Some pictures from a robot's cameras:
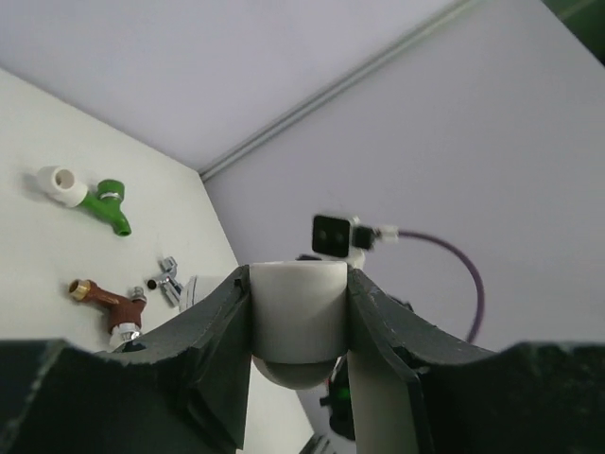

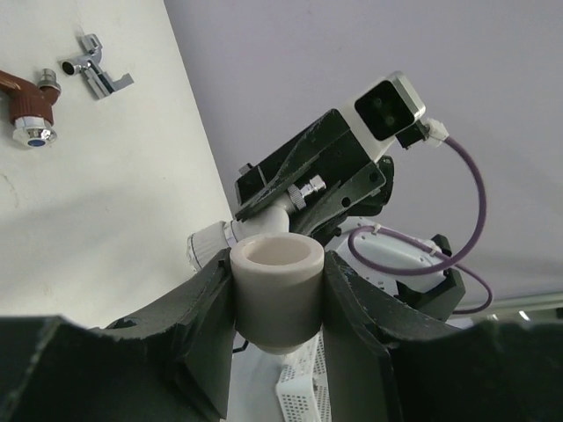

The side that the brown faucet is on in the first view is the left.
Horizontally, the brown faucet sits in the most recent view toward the left.
